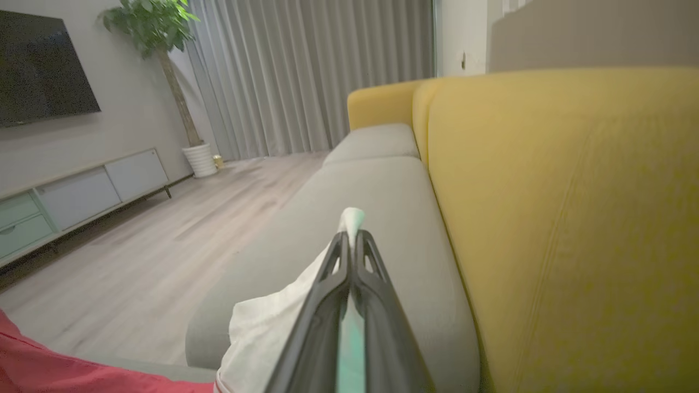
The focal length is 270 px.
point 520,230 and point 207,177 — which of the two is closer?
point 520,230

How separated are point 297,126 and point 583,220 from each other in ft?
12.039

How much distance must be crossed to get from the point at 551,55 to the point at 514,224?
2.492ft

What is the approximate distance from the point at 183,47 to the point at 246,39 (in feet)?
2.775

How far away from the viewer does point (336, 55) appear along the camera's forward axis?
10.385 feet

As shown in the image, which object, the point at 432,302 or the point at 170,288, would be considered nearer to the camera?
the point at 432,302

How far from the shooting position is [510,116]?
0.393m

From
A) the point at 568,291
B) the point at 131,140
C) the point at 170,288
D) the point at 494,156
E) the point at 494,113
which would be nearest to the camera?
the point at 568,291

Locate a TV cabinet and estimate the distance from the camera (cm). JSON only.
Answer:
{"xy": [71, 197], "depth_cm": 177.8}

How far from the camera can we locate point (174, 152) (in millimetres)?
3083

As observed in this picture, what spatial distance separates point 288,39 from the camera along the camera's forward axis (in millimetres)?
3165

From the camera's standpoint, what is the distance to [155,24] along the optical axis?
101.27 inches

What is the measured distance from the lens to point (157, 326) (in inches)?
39.70

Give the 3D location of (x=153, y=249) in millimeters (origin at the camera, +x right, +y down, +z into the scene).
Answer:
(-1204, 194, 1626)

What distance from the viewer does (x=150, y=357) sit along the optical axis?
34.12 inches

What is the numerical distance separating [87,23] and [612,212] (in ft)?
11.946

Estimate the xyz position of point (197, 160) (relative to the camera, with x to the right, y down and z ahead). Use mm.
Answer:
(-1795, -677, 3141)

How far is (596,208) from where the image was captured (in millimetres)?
252
